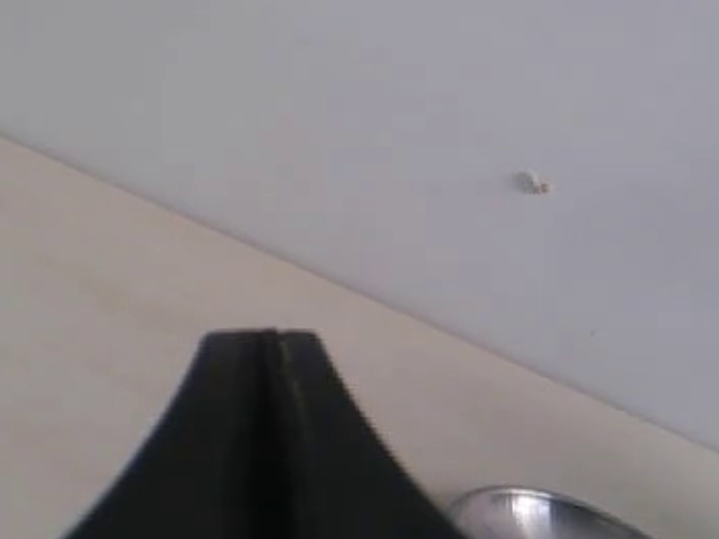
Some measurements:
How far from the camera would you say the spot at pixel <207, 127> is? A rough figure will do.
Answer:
69 centimetres
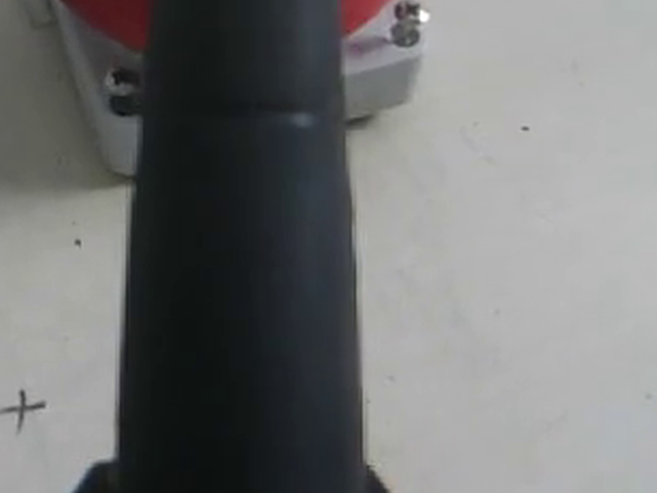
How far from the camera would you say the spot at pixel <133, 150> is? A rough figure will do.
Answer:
25 centimetres
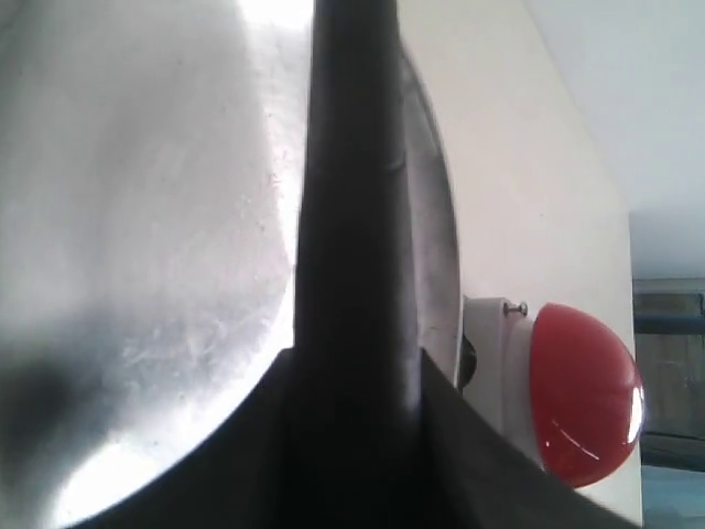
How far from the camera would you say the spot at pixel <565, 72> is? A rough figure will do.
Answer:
56 centimetres
